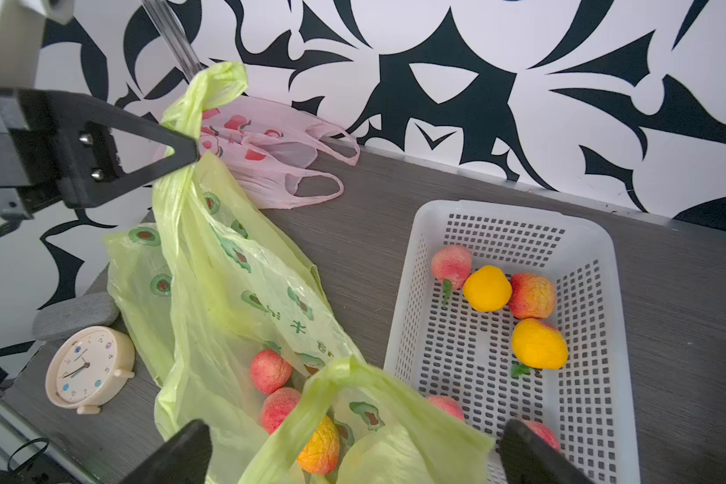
**Question:** How far ahead of the fingertips, in the direction they point, is the white basket located at (450, 354)? I need it in centimetres. Just the number.
**Answer:** 29.3

**Question:** find the forward offset of the orange-yellow fruit located at (538, 343) from the fingertips along the gripper's axis
I need it in centimetres. Just the number.
**Answer:** 24.4

**Question:** Which way is the orange-yellow fruit located at (538, 343) from the fingertips, left or right, and how far? I need it in centimetres. Just the number. Positive means left.
**Answer:** -22.8

**Question:** Sideways, where's the peach located at (532, 297) compared to the fingertips? I need it in centimetres. Just the number. Count left as positive.
**Answer:** -23.3

**Question:** To center the gripper on the white basket located at (450, 354), go left or right?
**Answer:** right

**Question:** Still short of the peach located at (532, 297) after the jaws advance 60cm straight ahead? Answer yes or no.
**Answer:** no

